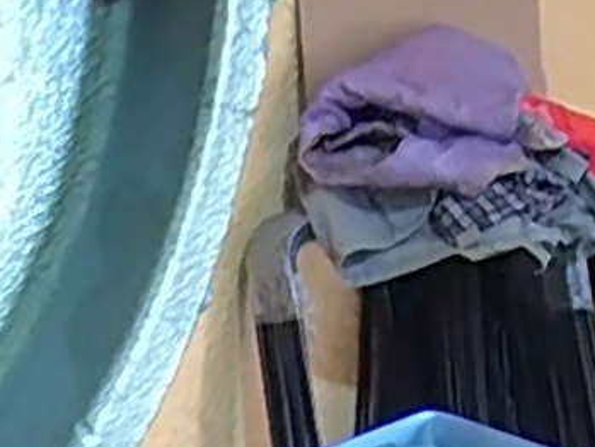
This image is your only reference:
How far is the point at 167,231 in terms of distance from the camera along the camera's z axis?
0.217 m

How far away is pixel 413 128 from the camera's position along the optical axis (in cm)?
155.5

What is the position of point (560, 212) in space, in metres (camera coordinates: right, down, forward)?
(0.358, -0.015, 1.556)

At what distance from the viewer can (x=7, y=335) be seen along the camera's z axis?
0.739ft

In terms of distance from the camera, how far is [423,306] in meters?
1.709

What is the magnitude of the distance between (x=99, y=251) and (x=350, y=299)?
5.118 feet

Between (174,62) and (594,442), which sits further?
(594,442)

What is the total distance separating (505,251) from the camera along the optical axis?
59.24 inches

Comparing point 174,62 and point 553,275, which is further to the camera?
point 553,275

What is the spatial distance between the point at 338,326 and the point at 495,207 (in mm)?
420

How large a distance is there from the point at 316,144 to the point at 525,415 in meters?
0.540

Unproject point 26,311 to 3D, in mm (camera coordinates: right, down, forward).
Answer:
(-52, 17, 226)

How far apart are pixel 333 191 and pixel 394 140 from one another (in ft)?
0.359

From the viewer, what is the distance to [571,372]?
165.6cm

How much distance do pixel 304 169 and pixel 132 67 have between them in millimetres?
1354

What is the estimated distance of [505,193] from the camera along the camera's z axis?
1496 mm

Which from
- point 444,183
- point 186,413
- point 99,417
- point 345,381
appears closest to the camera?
point 99,417

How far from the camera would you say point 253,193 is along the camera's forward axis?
5.351ft

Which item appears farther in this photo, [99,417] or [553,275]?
[553,275]

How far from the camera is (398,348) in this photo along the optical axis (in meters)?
1.783

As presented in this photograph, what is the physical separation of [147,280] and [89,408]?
0.084 ft

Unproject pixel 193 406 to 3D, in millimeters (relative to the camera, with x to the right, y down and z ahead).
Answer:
(-149, 262, 1646)

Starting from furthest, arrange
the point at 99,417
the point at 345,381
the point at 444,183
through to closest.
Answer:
1. the point at 345,381
2. the point at 444,183
3. the point at 99,417
